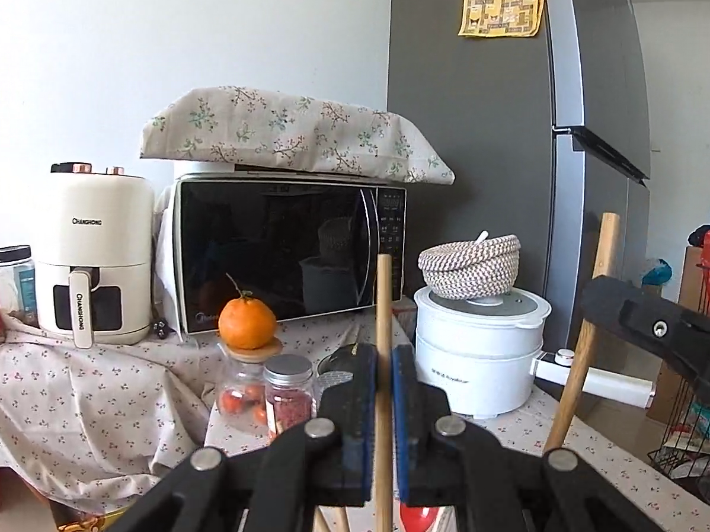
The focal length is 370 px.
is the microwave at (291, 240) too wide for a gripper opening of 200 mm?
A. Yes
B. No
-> A
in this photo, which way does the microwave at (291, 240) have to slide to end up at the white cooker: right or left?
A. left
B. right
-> B
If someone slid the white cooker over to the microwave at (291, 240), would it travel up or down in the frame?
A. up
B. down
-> A
